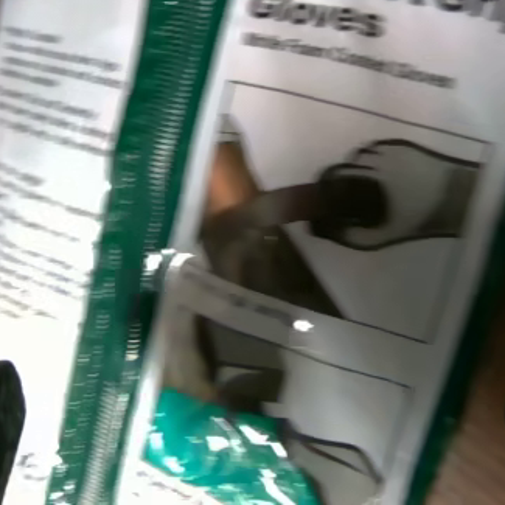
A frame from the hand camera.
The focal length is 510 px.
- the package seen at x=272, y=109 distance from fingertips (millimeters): 58
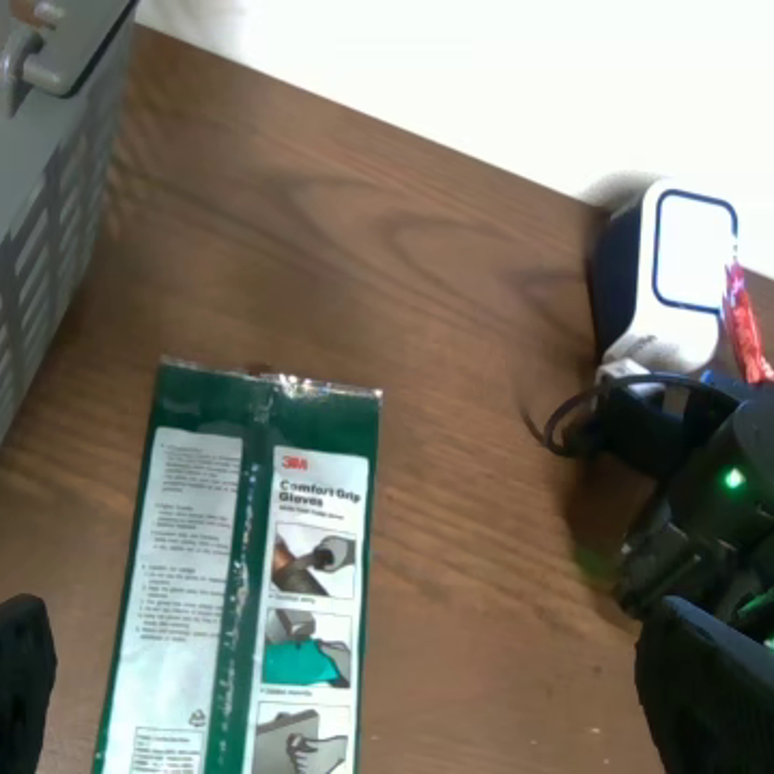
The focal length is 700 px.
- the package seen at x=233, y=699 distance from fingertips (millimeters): 317
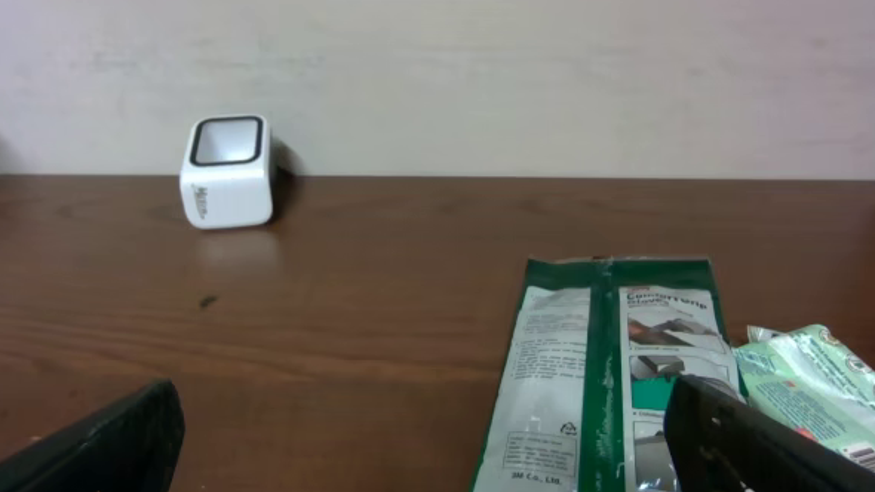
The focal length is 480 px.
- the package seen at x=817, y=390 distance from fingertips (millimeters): 305
